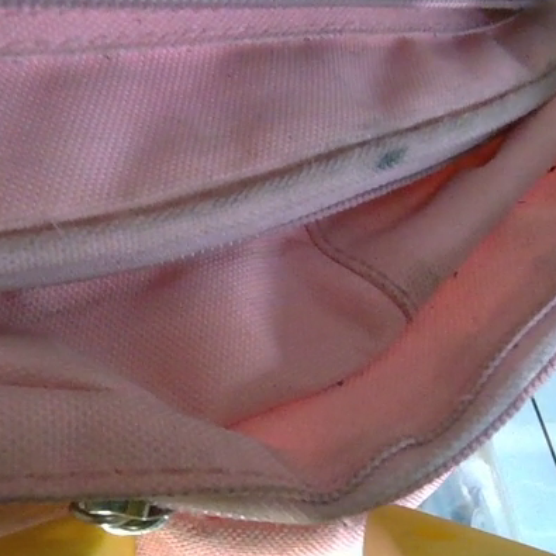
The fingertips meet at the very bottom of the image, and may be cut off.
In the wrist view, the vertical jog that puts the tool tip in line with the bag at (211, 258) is 4 centimeters up.
